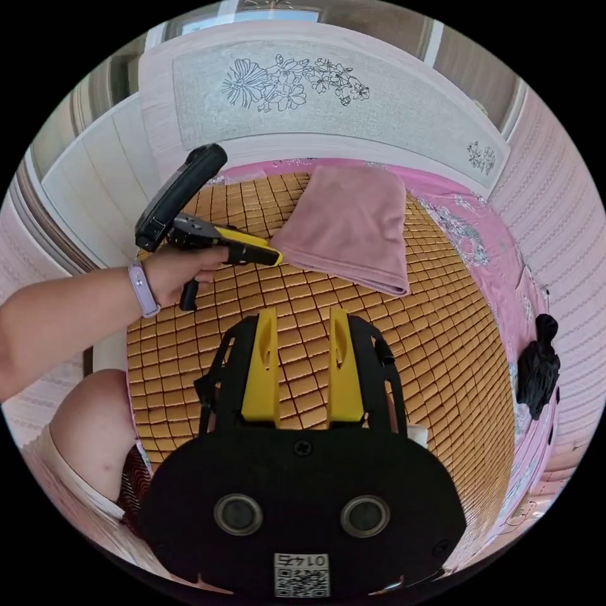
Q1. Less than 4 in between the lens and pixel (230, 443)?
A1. yes

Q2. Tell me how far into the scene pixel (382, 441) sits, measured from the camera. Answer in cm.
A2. It's 4.3 cm away.

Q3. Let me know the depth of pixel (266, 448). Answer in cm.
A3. I'd say 4.3 cm.

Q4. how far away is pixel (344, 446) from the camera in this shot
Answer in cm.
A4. Maybe 4.3 cm.

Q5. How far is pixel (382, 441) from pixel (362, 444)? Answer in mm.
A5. About 7 mm, straight-line.

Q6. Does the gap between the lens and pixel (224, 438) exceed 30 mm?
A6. yes

